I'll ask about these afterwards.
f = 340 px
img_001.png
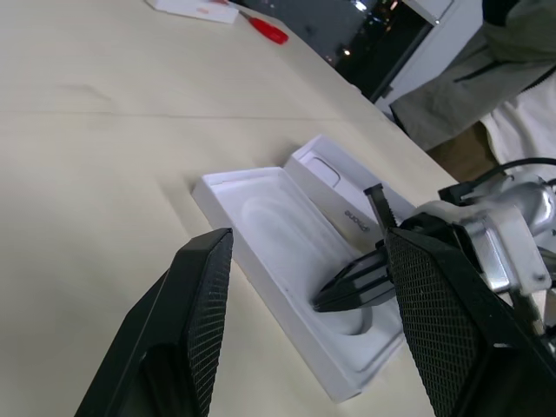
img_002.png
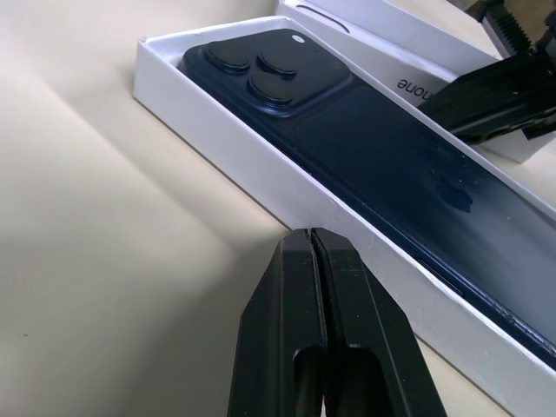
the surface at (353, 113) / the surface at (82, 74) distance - 9.6 cm
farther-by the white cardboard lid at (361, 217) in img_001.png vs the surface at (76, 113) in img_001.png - 7.4 cm
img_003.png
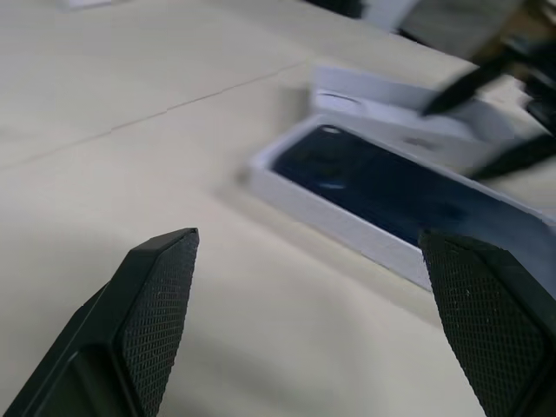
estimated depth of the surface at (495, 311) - 6.7 cm
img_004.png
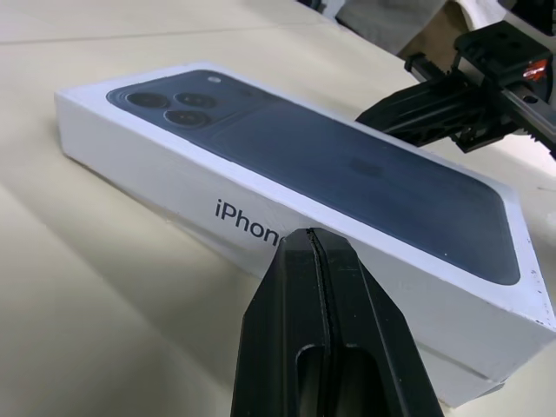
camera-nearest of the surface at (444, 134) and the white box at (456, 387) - the white box at (456, 387)
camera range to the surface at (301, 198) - 10.5 cm
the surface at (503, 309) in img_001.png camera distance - 6.1 cm
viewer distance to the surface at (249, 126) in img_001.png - 38.8 cm
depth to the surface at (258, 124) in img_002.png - 10.1 cm
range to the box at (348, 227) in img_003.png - 18.2 cm
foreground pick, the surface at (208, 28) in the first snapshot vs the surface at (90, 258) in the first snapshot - the surface at (90, 258) in the first snapshot
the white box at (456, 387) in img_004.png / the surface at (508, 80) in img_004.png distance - 14.2 cm
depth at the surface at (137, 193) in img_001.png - 23.3 cm
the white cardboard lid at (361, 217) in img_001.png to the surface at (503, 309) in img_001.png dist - 27.7 cm
